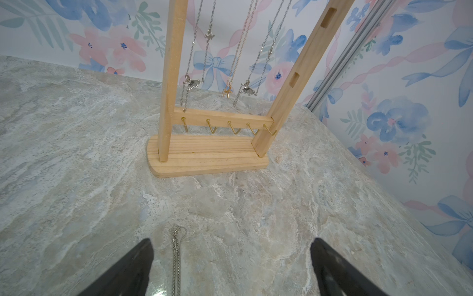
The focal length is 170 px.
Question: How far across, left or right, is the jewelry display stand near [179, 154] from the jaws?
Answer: Left 0.096m

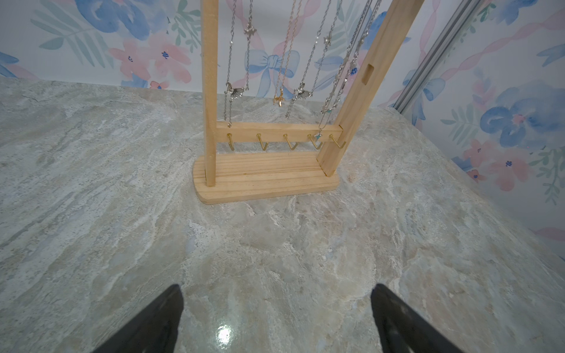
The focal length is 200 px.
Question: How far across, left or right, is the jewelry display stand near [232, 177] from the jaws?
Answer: Left 0.072m

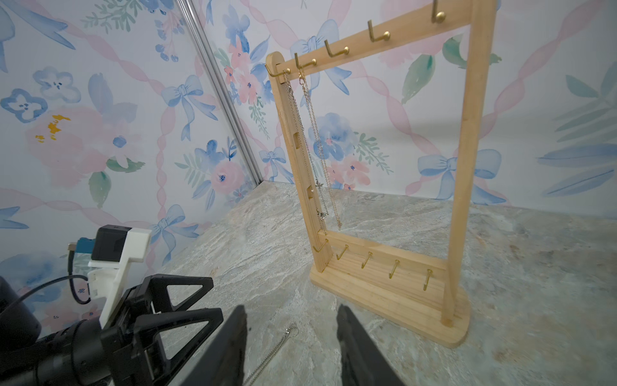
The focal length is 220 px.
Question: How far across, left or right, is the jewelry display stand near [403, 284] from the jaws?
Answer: Right 0.179m

